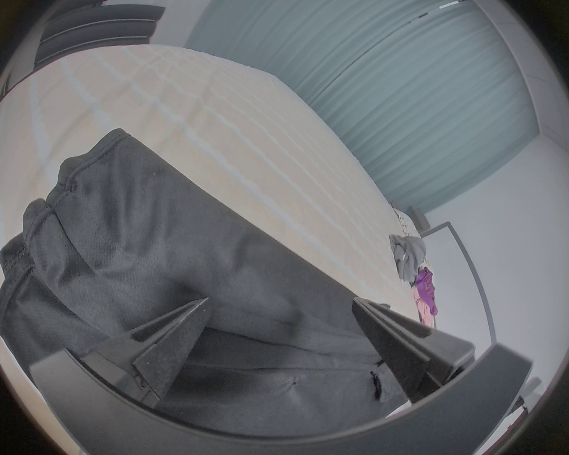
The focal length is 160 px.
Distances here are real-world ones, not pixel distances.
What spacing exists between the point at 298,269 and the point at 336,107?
1.486 metres

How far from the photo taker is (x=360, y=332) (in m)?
0.184

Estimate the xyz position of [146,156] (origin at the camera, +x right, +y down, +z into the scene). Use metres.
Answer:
(-0.118, -0.061, 0.099)

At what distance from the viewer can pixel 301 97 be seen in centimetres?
110.7

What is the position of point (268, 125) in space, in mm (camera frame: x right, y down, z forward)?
(-35, -222, 301)

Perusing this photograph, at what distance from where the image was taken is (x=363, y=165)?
1.369 metres

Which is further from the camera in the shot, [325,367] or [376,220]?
[376,220]

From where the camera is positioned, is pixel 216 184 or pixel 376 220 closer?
pixel 216 184

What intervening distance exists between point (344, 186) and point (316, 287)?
362 millimetres

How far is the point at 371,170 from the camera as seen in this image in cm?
137.2

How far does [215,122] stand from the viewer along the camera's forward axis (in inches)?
7.59

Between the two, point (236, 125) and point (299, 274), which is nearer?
point (299, 274)

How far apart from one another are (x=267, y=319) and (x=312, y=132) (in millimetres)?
615

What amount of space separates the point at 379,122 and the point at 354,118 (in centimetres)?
22.7

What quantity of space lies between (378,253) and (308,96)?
1.387 metres

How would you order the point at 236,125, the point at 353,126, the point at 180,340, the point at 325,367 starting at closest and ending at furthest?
the point at 180,340, the point at 325,367, the point at 236,125, the point at 353,126

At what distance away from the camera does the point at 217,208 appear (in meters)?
0.135

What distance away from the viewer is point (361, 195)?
0.564m

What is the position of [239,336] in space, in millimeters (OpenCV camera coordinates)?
(-33, 81, 99)

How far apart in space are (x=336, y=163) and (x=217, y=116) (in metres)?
0.433

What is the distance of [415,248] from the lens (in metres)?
0.491

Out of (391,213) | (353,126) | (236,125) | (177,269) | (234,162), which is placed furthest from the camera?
(353,126)

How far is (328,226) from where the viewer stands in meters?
0.267
